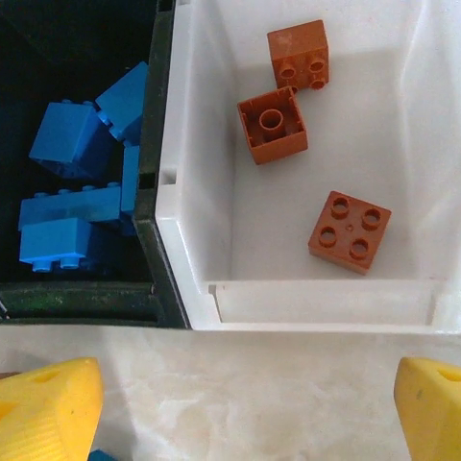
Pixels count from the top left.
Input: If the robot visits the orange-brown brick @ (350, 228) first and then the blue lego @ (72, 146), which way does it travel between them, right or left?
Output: Left.
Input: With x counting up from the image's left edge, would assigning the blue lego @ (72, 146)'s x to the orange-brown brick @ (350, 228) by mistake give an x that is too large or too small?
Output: Too small.
